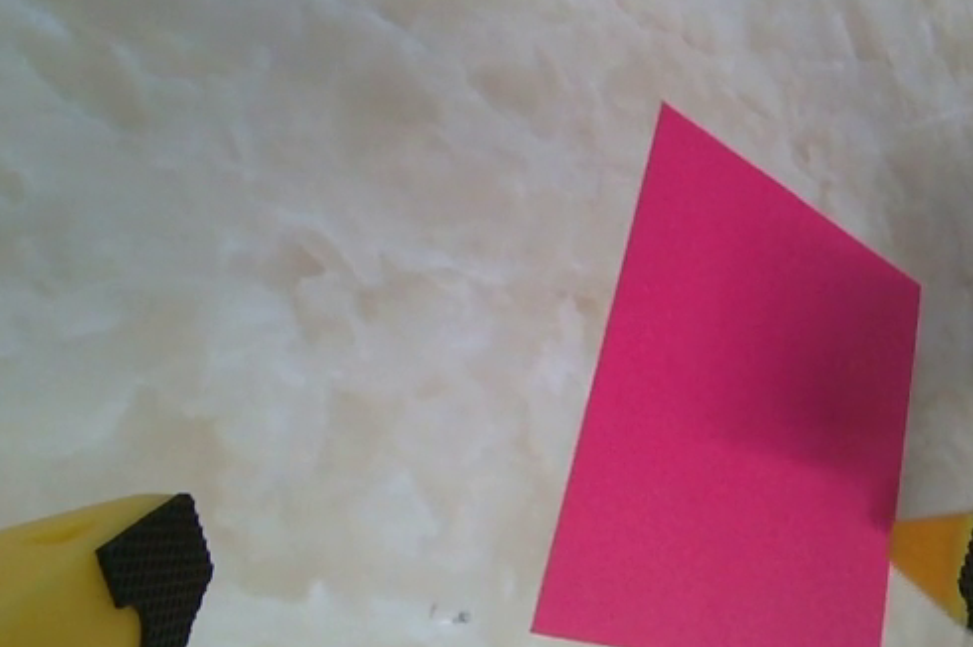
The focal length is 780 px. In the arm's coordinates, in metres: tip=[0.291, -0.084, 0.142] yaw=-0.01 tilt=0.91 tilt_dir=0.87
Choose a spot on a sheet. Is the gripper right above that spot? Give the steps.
Sheet: pixel (751, 425)
Spot straight below the gripper: (250, 470)
Gap right in the image ≈ 0.187 m
Gap up in the image ≈ 0.010 m
Image right, in the arm's axes = (cos(yaw), sin(yaw)) = (cos(-0.01), sin(-0.01)) = (1.000, -0.010)
Image up, in the arm's axes = (-sin(yaw), cos(yaw)) = (0.010, 1.000)
Move = gap right × image right + gap up × image up = 0.187 × (1.000, -0.010) + 0.010 × (0.010, 1.000) = (0.187, 0.008) m
Target = tip + move = (0.291, -0.084) + (0.187, 0.008) = (0.478, -0.076) m
Length of the move = √(0.187² + 0.008²) = 0.187 m
Lined up (within 0.02 m)? 0.187 ≥ 0.02, so no
